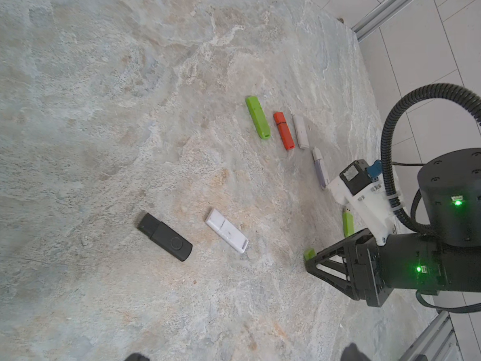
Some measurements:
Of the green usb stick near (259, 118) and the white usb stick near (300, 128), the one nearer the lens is the green usb stick.
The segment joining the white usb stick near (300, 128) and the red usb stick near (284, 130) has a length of 4.1 cm.
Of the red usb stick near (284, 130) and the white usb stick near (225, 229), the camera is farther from the red usb stick.
